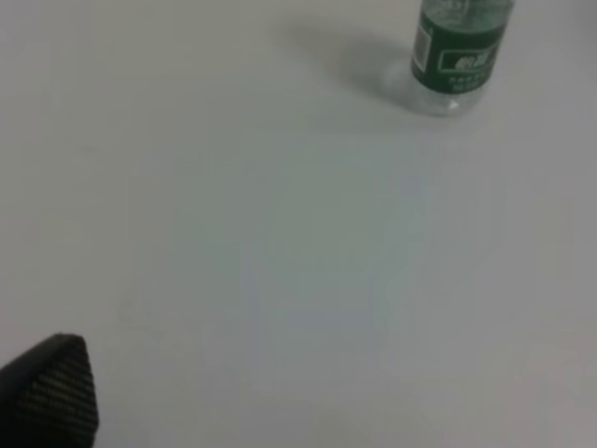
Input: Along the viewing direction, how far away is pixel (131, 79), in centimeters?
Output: 48.0 centimeters
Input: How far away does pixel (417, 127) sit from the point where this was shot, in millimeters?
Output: 449 millimeters
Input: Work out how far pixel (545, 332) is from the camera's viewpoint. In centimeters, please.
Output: 34.6 centimeters
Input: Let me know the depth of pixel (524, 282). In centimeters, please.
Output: 36.6 centimeters
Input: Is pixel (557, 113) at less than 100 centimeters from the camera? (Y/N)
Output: Y
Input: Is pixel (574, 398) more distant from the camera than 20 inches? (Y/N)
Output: N
